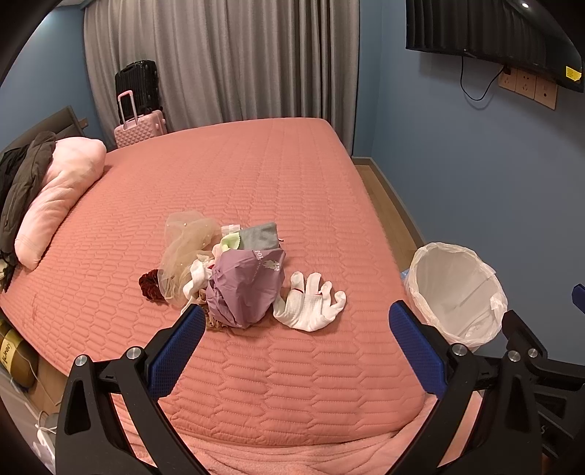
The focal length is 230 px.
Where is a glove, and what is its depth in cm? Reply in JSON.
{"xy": [311, 307], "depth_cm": 34.7}
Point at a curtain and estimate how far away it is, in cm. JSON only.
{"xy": [219, 62], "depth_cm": 131.8}
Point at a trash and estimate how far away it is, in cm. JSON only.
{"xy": [234, 274], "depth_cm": 29.1}
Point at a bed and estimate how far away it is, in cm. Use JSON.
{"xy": [256, 175], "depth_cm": 70.7}
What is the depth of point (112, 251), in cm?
46.5
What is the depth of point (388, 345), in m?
0.31
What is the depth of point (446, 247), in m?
0.44
